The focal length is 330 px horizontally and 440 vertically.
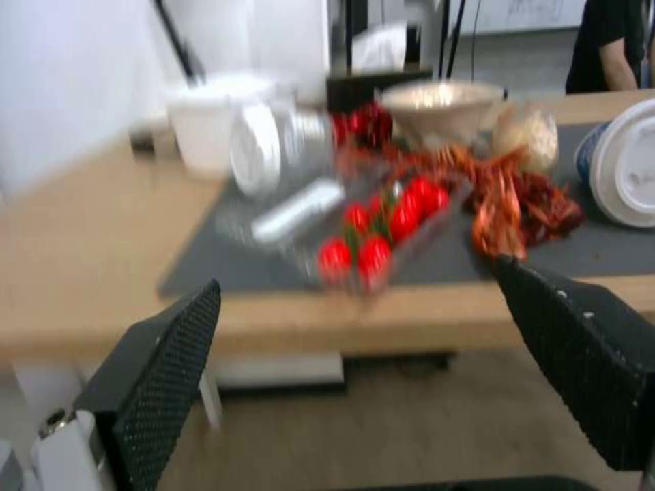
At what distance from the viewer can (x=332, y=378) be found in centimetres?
112.3

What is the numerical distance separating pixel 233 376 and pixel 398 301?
3.230 ft

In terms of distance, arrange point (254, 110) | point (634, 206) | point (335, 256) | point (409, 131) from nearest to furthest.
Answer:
point (335, 256)
point (634, 206)
point (254, 110)
point (409, 131)

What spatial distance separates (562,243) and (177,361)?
32.1cm

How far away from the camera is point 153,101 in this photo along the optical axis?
0.80 meters

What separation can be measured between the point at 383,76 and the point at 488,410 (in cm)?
86.1

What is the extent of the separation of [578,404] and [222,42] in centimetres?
83.4

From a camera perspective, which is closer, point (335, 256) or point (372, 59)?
point (335, 256)

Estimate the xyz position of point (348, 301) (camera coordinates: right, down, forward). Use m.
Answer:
(0.014, 0.029, 0.256)

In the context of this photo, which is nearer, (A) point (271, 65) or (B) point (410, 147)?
(B) point (410, 147)

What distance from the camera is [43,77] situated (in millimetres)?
777

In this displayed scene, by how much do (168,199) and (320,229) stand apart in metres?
0.24

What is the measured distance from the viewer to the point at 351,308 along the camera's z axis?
0.816ft

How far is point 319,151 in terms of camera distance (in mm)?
446

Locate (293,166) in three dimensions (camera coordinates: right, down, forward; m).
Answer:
(-0.046, -0.080, 0.409)

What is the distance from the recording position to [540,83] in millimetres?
2682

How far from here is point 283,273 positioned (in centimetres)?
28.8

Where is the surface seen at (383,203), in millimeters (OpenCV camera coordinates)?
(50, -34, 312)

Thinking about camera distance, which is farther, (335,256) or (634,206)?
(634,206)

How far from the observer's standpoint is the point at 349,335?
0.789ft

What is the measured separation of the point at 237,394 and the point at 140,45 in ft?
2.74

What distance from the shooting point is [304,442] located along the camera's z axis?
1.01 meters

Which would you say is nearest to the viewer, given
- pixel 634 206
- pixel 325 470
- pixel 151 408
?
pixel 151 408
